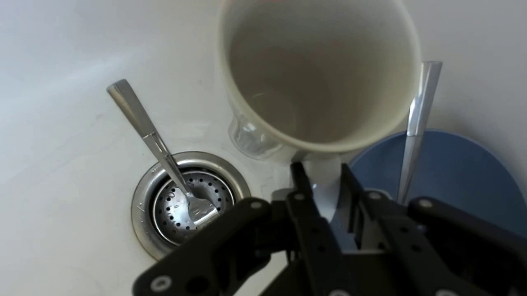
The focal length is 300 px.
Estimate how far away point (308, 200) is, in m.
0.126
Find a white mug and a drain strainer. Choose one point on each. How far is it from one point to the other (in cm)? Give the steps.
White mug: at (350, 99), depth ~ 20.5 cm
Drain strainer: at (211, 175), depth ~ 29.4 cm
Offset in the image plane ~ 12.5 cm
Depth offset = 29.4 - 20.5 = 8.9 cm
Total distance = sqrt(offset in the image plane**2 + depth offset**2) = sqrt(12.5**2 + 8.9**2) = 15.3 cm
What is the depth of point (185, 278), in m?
0.084
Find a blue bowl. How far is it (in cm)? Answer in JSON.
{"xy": [462, 176], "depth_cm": 26.4}
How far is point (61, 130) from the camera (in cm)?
27.1
